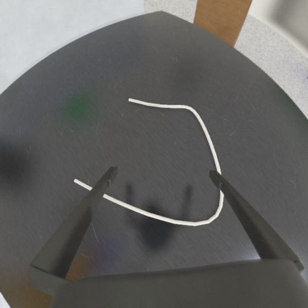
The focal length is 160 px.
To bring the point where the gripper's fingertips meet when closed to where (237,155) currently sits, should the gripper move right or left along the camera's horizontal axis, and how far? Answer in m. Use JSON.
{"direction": "right", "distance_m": 0.106}

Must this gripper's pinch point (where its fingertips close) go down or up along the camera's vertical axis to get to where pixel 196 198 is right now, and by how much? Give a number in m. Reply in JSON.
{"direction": "down", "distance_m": 0.037}

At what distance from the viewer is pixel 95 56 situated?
0.262m

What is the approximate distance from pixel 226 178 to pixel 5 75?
635 millimetres

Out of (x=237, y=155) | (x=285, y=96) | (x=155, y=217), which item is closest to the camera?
(x=155, y=217)

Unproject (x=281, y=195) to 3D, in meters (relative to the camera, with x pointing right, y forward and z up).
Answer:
(0.193, 0.174, -0.063)

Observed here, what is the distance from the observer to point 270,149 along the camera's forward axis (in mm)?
198

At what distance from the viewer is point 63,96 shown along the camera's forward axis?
22.6 cm

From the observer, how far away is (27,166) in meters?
0.185

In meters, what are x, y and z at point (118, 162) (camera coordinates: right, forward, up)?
(-0.044, 0.190, -0.010)

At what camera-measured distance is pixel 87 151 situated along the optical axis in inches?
7.63

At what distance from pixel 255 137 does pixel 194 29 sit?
1.059 ft

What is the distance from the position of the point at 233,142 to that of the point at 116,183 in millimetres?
168

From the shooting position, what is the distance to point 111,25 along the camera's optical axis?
1.039ft

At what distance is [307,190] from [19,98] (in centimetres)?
59.2

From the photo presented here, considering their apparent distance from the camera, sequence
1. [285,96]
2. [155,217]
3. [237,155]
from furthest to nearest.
[285,96]
[237,155]
[155,217]

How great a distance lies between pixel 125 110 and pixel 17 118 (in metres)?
0.224

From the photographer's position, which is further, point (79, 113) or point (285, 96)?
point (285, 96)

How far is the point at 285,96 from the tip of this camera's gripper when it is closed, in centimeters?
32.7

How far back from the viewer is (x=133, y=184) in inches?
7.12

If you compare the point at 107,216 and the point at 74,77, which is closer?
the point at 107,216

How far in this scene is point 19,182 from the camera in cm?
17.6

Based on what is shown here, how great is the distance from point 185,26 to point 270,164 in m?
0.387

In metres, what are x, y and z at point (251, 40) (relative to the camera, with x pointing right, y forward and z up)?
(1.570, 1.688, 1.826)

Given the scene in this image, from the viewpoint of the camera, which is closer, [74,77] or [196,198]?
[196,198]

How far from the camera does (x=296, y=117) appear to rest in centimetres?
22.3

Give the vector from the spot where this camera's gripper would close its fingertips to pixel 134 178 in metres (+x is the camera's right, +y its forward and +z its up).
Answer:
(-0.033, 0.044, -0.014)
